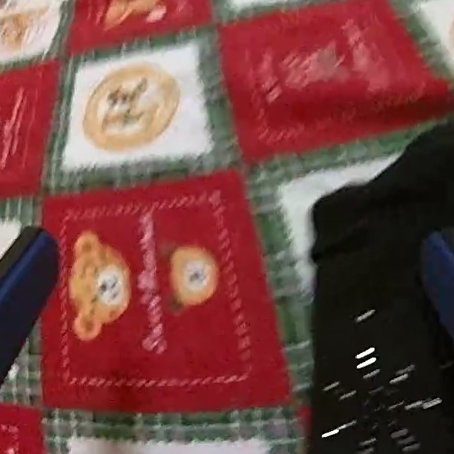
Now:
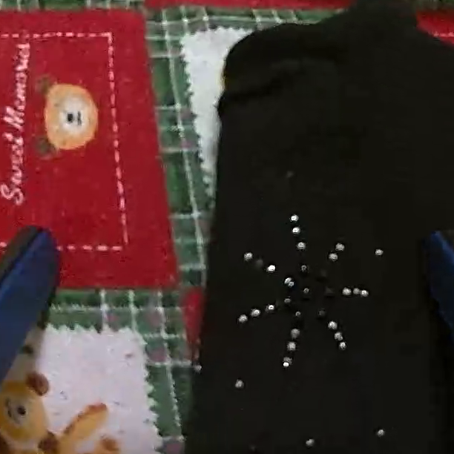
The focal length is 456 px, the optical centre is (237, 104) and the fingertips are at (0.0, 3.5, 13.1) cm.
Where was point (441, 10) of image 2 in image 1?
out of view
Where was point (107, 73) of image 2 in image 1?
[218, 234]
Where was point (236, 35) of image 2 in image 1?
[324, 180]
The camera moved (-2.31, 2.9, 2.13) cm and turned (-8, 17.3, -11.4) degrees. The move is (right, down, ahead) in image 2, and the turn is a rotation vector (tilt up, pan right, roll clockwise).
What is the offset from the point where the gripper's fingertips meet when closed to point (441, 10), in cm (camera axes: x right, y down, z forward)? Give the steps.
Same point in image 1: out of view, so can't triangulate
Estimated depth: about 17.6 cm
Right of the camera: about 8.6 cm
Down from the camera: about -4.0 cm
From the fingertips = (right, down, depth) - fingertips = (8.6, -4.0, 17.6) - (0.0, 3.5, 13.1) = (8.6, -7.5, 4.5) cm
If I closed now, would that point be between the fingertips? no
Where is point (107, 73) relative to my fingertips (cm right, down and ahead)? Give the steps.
Same point in image 1: (218, 234)
Lens distortion: small
With the camera's turn undone = (218, 234) rotated by (8, -17.3, 11.4) degrees = (57, 153)
Disparity in y = 153 - 73 = 80 px
Pixels from centre = 153 - 104 = 49 px
Depth = (focal length * move down - pixels from centre * move ahead) / disparity = (456 * 2.9 - 49 * 2.13) / 80 = (1322.4 - 104.37) / 80 = 1218.03 / 80 = 15.2 cm
Right of the camera: about -4.5 cm
Down from the camera: about -1.1 cm
From the fingertips = (right, down, depth) - fingertips = (-4.5, -1.1, 15.2) - (0.0, 3.5, 13.1) = (-4.5, -4.6, 2.1) cm
If I closed now, would that point be between the fingertips? no
